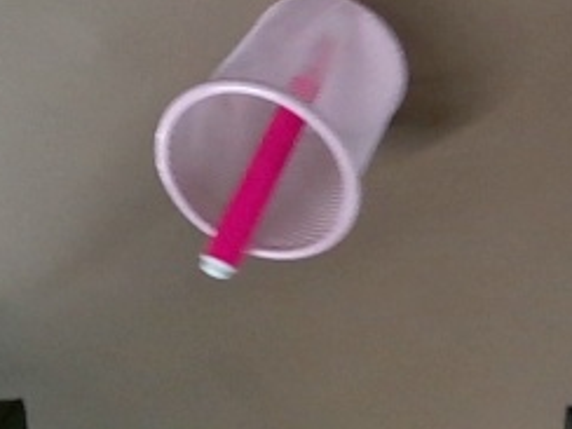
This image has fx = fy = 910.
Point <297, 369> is 0.0 cm above the table.
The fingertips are 27.9 cm off the table.
